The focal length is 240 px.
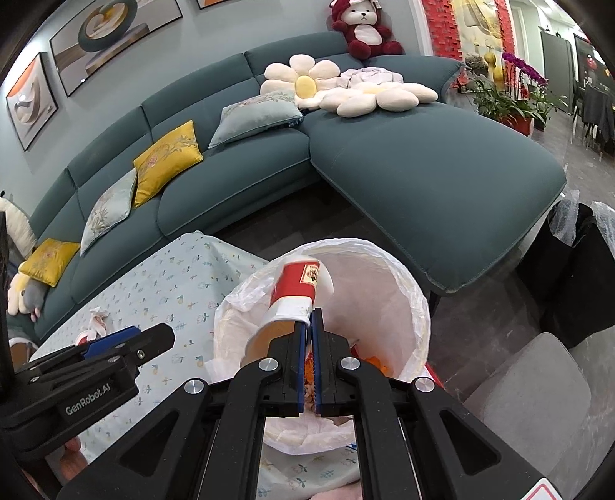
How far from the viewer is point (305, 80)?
1.101 m

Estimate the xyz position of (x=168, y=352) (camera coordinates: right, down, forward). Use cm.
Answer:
(-21.8, 14.6, 30.5)

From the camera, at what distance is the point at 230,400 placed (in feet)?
0.198

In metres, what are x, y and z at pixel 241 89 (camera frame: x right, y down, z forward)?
(-0.402, -1.012, 1.117)

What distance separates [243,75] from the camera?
1.096 m

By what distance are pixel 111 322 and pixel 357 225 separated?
3.147 ft

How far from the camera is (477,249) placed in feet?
1.233

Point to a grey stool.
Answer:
(530, 389)

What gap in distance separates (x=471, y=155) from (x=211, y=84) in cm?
140.2

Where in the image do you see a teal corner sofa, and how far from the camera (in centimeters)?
(423,173), 47.9 centimeters

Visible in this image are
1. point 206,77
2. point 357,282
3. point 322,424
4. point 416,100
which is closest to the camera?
point 322,424

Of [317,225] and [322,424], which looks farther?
[317,225]

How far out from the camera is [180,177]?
906 mm

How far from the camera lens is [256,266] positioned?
0.563 m

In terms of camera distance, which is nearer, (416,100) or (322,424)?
(322,424)

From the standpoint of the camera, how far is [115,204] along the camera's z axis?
85.6cm

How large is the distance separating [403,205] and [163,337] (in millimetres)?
487

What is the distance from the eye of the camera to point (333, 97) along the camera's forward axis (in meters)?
0.844

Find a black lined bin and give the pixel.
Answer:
(577, 269)

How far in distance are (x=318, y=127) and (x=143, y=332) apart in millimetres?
950
